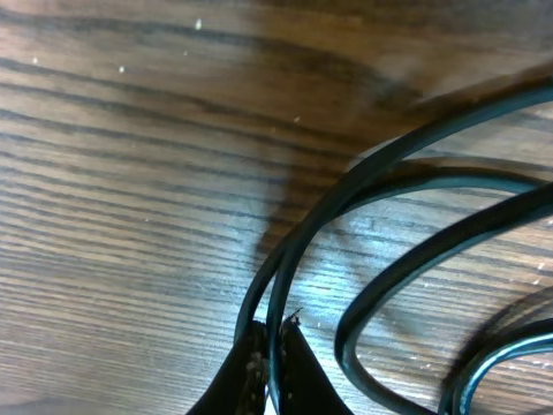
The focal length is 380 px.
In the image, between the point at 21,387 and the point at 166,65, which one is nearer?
the point at 166,65

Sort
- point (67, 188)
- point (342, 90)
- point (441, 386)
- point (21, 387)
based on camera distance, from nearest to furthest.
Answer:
point (342, 90) → point (67, 188) → point (441, 386) → point (21, 387)

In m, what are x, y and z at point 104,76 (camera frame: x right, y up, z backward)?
(-0.036, 0.028, -0.079)

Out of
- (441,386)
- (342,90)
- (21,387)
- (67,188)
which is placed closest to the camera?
(342,90)

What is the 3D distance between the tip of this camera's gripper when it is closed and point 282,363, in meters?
0.02

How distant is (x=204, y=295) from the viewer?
0.11m

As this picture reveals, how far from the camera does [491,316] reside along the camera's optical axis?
0.338 ft

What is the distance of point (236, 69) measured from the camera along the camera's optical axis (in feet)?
0.24

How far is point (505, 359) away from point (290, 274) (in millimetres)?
71

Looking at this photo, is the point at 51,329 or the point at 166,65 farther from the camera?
the point at 51,329

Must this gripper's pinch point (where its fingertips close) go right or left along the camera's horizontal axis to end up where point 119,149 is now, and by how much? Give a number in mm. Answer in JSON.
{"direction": "left", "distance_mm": 36}

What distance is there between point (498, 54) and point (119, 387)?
0.562 ft

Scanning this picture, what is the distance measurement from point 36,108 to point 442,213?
0.318 ft

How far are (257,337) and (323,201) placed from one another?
0.03 meters

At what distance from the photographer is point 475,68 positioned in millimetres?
68

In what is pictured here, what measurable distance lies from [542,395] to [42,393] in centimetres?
20.0

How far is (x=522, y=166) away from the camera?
0.08 m

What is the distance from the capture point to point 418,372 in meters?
0.12

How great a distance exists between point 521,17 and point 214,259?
8.6cm

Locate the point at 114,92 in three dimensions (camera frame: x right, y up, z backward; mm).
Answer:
(-35, 25, -81)

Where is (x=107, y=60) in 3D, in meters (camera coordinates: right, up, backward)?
(-0.035, 0.030, -0.077)

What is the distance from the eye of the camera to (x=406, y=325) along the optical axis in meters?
0.11

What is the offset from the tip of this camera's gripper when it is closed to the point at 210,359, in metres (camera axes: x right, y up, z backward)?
(-0.023, -0.020, -0.038)

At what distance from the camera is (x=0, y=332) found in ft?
0.47

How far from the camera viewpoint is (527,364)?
0.368 ft

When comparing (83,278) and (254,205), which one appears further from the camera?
(83,278)

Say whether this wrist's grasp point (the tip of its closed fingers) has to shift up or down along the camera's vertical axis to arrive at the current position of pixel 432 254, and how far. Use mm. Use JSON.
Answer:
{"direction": "up", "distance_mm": 24}
